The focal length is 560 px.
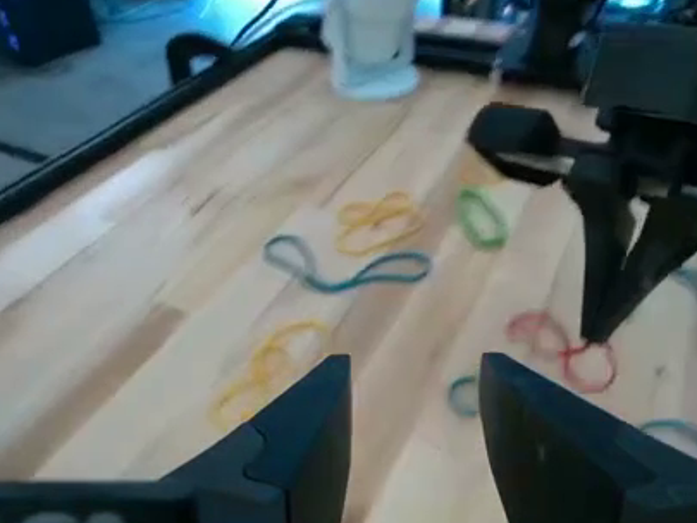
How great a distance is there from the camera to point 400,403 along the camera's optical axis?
0.325 metres

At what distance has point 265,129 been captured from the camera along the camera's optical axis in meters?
0.604

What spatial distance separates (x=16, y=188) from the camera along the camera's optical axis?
507 millimetres

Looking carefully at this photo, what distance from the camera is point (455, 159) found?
53.5 centimetres

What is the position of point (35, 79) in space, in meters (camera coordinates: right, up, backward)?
(-1.650, 0.955, -3.014)

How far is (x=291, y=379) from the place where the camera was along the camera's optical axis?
0.344 meters

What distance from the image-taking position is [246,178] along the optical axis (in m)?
0.531

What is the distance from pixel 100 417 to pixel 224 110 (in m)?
0.411

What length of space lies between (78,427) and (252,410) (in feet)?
0.334

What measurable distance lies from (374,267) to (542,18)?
39.0 cm

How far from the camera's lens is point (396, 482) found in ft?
0.944

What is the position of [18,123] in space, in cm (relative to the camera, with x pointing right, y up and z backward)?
(-151.9, 63.6, -262.7)

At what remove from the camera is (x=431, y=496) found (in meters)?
0.281

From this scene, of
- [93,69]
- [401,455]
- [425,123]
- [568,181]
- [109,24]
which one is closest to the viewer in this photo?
[568,181]

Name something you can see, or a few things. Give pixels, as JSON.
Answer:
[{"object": "red band", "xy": [570, 355]}]

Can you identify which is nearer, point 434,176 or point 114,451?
point 114,451

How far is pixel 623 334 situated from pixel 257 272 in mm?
261

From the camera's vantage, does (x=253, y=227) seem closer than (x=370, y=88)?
Yes
